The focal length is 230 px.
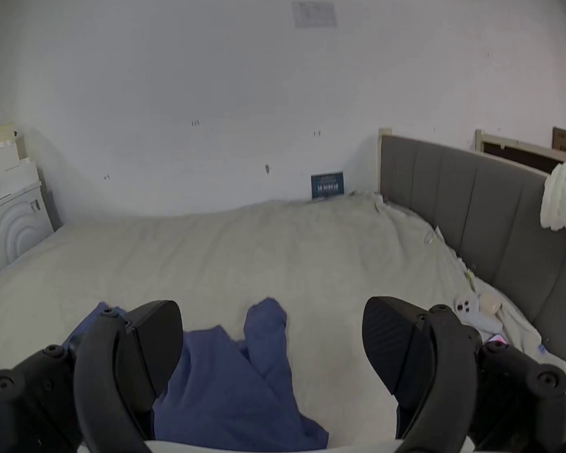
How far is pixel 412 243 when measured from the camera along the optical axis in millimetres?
664

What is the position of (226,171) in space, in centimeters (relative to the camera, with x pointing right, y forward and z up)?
(-29.5, 115.4, 28.2)

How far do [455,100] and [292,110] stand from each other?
3.512ft

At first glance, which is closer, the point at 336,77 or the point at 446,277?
the point at 446,277

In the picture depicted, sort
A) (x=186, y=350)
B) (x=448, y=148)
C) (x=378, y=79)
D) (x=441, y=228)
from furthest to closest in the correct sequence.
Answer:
(x=378, y=79) > (x=441, y=228) > (x=448, y=148) > (x=186, y=350)

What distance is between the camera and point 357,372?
1.188 feet

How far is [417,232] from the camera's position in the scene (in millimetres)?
699

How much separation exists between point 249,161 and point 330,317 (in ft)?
2.918

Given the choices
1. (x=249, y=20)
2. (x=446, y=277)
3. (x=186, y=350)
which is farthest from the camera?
(x=249, y=20)

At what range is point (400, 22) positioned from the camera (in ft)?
2.699

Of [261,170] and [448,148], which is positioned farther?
[261,170]

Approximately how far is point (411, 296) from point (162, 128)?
1282 millimetres

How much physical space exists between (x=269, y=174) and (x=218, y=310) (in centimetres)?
80.5

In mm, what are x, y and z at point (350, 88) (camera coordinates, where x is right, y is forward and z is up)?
(357, 1004, 697)

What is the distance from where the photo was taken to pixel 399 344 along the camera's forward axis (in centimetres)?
7.9

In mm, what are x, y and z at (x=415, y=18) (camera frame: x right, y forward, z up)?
(806, 803, 1168)

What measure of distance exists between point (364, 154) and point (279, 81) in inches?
23.25

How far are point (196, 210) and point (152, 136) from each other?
48.6cm

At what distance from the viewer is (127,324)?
70 mm

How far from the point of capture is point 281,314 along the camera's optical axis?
19.14 inches

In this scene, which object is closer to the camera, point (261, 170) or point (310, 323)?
point (310, 323)

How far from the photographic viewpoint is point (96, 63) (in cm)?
79.0

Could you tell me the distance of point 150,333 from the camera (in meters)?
0.077
